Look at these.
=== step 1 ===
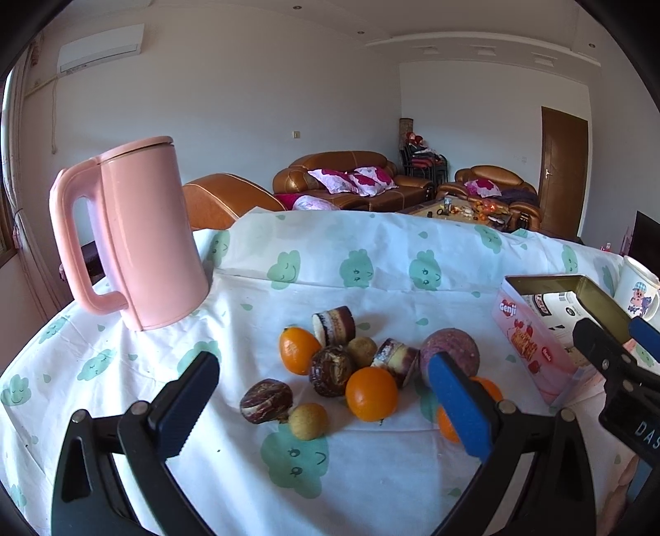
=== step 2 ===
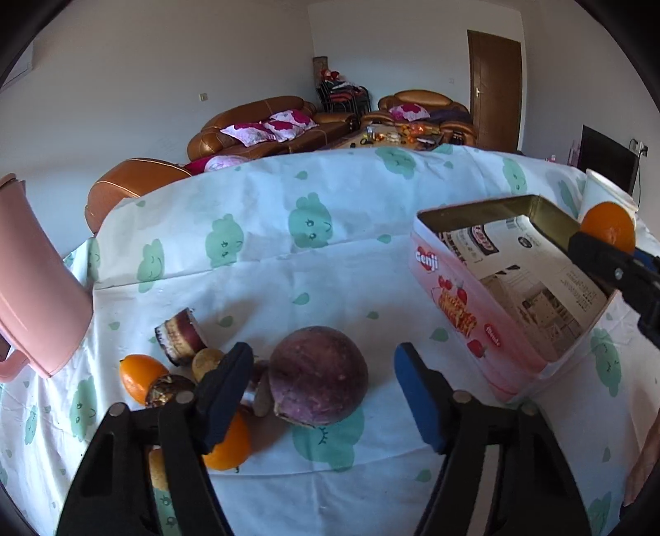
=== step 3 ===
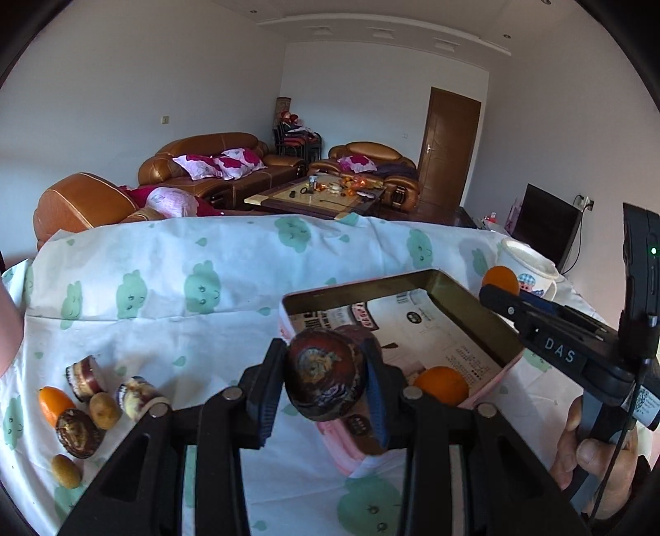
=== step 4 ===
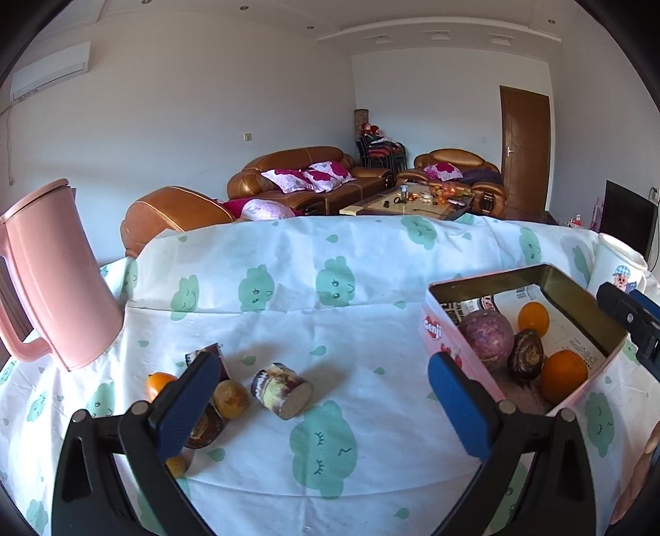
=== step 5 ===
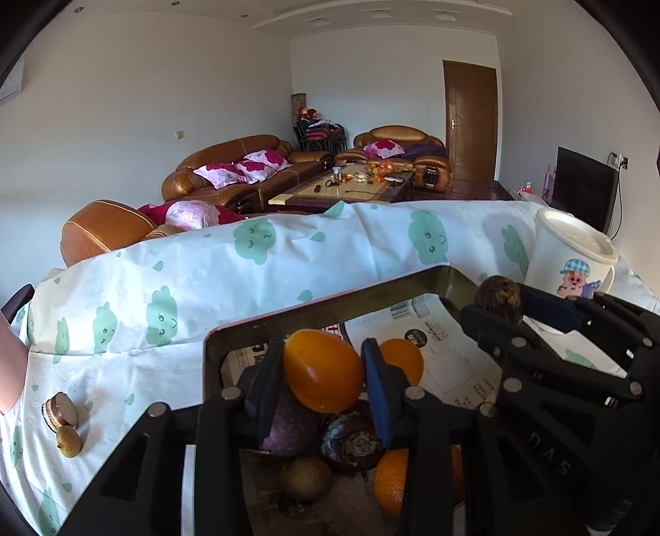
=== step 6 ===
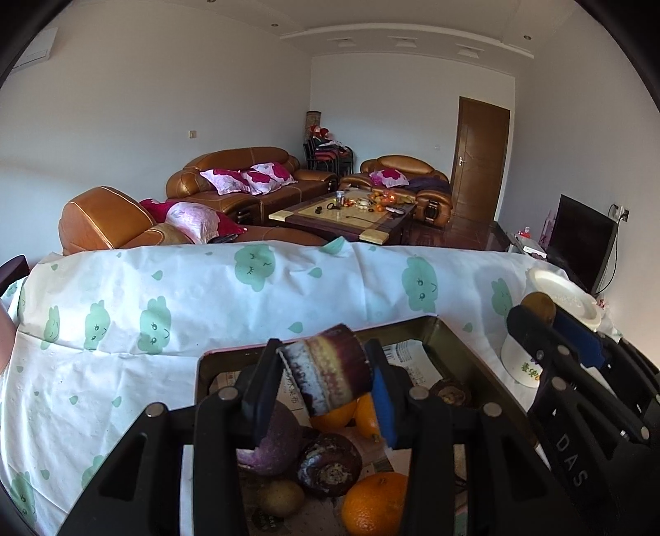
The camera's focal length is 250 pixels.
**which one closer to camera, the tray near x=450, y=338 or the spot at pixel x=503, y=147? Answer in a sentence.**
Of the two, the tray near x=450, y=338 and the spot at pixel x=503, y=147, the one nearest the camera is the tray near x=450, y=338.

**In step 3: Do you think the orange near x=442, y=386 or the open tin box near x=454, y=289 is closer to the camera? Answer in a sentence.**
In the comparison between the orange near x=442, y=386 and the open tin box near x=454, y=289, the closer to the camera is the orange.

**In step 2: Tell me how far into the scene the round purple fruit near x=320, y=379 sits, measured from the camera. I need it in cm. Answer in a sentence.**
The round purple fruit near x=320, y=379 lies at roughly 10.1 cm from the camera.

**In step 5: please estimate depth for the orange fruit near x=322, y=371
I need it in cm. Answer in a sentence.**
The orange fruit near x=322, y=371 has a depth from the camera of 9.1 cm.

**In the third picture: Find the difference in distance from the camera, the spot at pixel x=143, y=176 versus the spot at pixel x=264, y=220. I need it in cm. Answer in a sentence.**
The depth gap between the spot at pixel x=264, y=220 and the farther spot at pixel x=143, y=176 is 151.1 cm.

